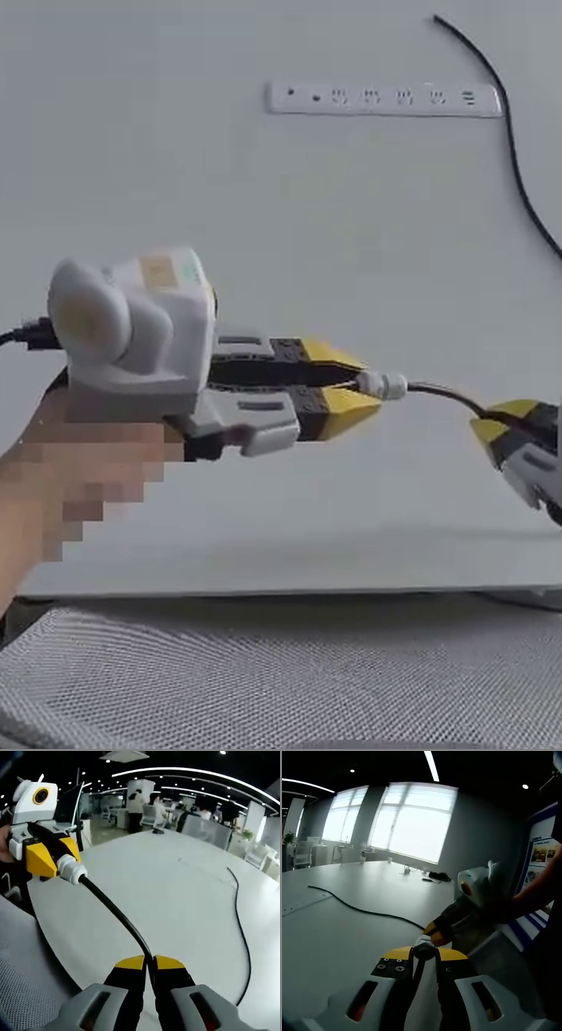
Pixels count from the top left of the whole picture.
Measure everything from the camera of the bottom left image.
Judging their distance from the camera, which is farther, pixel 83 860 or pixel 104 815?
pixel 104 815

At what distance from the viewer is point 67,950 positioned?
0.210 meters

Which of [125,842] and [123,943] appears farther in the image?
[125,842]

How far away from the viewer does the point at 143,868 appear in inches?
18.46

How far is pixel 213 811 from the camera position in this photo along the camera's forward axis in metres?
2.154

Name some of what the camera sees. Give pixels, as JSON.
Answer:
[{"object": "white cable gland", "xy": [72, 873]}, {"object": "black cable", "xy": [118, 916]}]

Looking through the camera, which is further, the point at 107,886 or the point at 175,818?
the point at 175,818

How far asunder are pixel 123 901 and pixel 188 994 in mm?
295

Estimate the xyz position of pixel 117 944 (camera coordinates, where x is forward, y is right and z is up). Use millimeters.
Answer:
(235, -47, -109)

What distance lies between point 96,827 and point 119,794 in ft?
6.516

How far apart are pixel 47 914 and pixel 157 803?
291.7 cm

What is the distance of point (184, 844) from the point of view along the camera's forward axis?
0.760 meters

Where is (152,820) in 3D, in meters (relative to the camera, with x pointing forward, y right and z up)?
(2.488, 0.269, 1.610)

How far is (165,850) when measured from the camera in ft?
2.053

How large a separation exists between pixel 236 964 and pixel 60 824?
0.999m

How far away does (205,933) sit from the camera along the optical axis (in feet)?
0.838

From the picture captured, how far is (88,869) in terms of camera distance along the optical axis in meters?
0.450

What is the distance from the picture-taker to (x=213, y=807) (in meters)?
2.110
